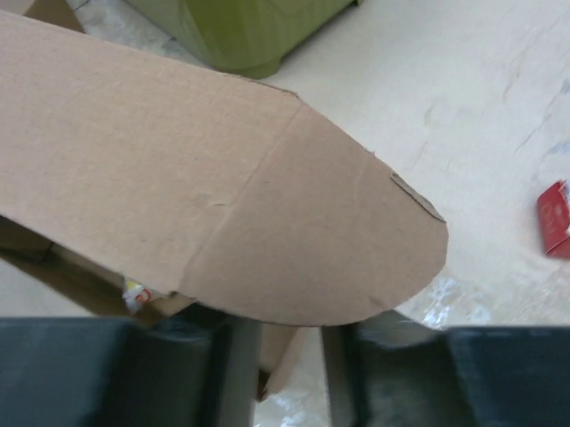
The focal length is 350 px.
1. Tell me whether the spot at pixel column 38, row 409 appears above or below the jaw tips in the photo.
The spot at pixel column 38, row 409 appears below the jaw tips in the photo.
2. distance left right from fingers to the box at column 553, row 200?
Something like 20.2 cm right.
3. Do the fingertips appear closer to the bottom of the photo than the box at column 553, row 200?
Yes.
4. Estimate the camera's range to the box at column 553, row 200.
Approximately 26.5 cm.
